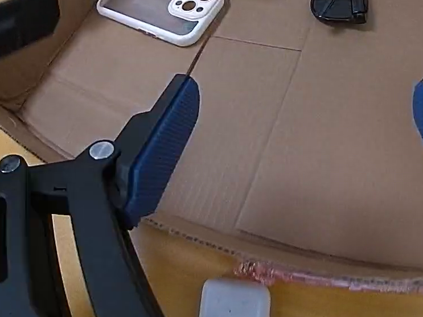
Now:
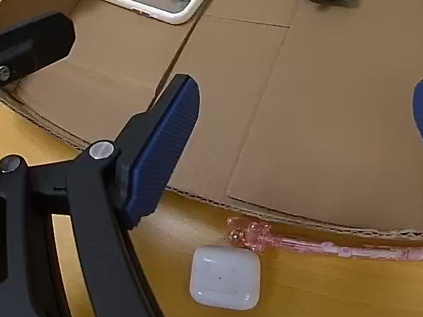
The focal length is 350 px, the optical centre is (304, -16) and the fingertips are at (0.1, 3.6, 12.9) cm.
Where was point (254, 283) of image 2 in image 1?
[263, 315]
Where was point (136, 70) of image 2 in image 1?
[140, 94]
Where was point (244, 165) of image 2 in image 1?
[254, 198]
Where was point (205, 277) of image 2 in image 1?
[215, 308]
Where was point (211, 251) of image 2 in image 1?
[221, 283]
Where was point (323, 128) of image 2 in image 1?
[335, 160]
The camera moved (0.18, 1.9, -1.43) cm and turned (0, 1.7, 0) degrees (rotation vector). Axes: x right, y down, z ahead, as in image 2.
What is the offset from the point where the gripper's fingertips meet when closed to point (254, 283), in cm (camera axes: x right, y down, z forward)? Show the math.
In image 1: (263, 315)
Lens distortion: too large to triangulate
Depth by eye ≈ 14.4 cm
Right of the camera ≈ -2.9 cm
Down from the camera ≈ 17.0 cm
From the fingertips = (right, down, depth) − fingertips = (-2.9, 17.0, 14.4) − (0.1, 3.6, 12.9) = (-3.0, 13.4, 1.5) cm
Between the fingers? no
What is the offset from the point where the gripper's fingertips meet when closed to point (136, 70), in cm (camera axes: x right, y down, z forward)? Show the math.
In image 1: (140, 94)
Lens distortion: too large to triangulate
Depth by eye ≈ 27.9 cm
Right of the camera ≈ -14.9 cm
Down from the camera ≈ 7.7 cm
From the fingertips = (right, down, depth) − fingertips = (-14.9, 7.7, 27.9) − (0.1, 3.6, 12.9) = (-15.0, 4.1, 15.0) cm
Between the fingers? no
